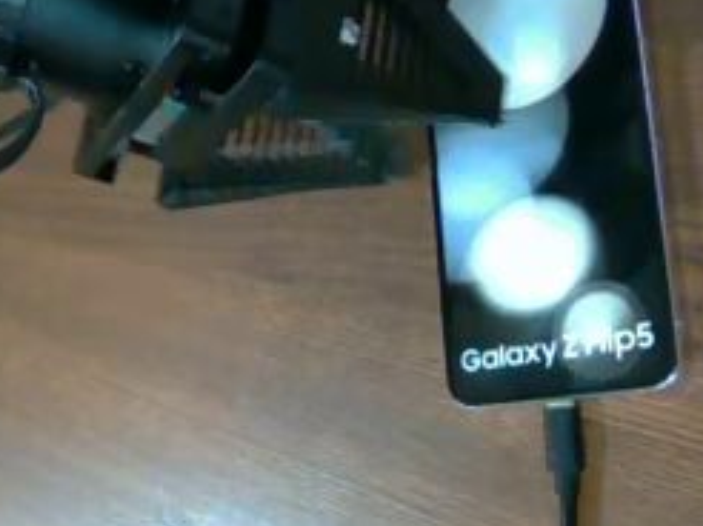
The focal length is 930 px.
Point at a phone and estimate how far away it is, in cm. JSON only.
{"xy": [555, 278], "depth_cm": 27.1}
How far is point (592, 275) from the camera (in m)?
0.263
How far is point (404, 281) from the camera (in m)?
0.315
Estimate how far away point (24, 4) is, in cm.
22.1
